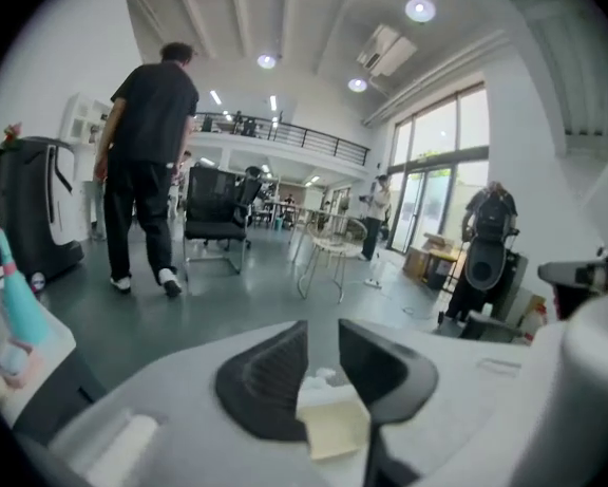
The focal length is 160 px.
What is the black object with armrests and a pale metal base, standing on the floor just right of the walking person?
It is a chair.
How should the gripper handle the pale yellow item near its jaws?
Grip it gently, without crushing it.
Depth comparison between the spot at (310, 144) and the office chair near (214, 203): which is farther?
The spot at (310, 144)
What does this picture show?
A wide-angle view from a gripper shows a bright, high-ceilinged workspace with several people, chairs, tall windows and a railed upper level.
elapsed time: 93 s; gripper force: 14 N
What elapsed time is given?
The elapsed time is 93 s.
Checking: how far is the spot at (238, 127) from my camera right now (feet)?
~15.9ft
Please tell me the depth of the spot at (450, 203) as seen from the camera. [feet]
~8.0ft
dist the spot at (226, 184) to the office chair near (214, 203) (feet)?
~0.7ft
